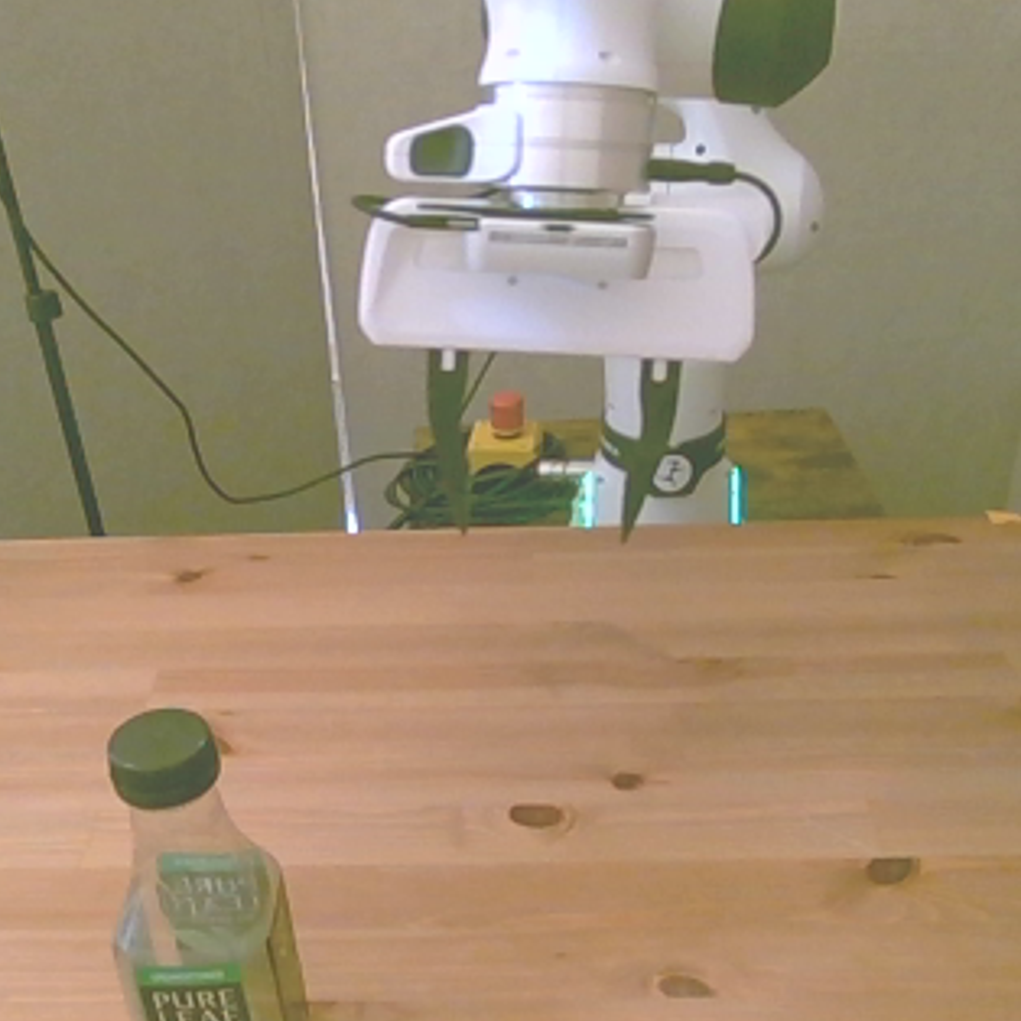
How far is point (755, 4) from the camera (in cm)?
61.9
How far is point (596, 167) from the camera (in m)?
0.59
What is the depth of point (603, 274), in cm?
62.3
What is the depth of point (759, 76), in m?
0.64
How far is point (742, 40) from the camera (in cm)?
62.9
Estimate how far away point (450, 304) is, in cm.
63.4
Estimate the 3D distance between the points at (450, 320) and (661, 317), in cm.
10.6
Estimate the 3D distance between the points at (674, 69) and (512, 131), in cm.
12.2
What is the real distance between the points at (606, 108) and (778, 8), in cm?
11.7
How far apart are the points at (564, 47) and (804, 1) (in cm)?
13.9
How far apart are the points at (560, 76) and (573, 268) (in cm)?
9.1
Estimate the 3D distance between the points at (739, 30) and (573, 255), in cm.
14.0
